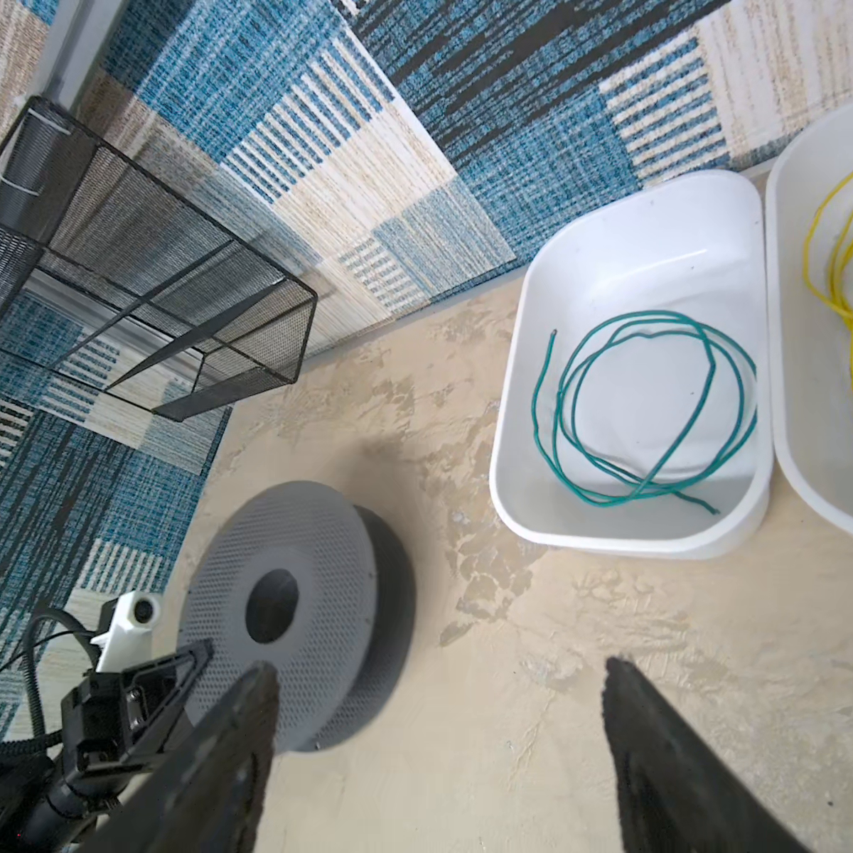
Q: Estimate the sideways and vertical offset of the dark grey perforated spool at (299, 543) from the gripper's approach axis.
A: Left: 11.9 centimetres and down: 18.8 centimetres
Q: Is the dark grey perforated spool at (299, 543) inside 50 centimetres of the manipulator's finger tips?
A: Yep
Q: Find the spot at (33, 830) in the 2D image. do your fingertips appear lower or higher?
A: Higher
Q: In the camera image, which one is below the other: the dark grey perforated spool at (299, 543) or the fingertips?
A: The fingertips
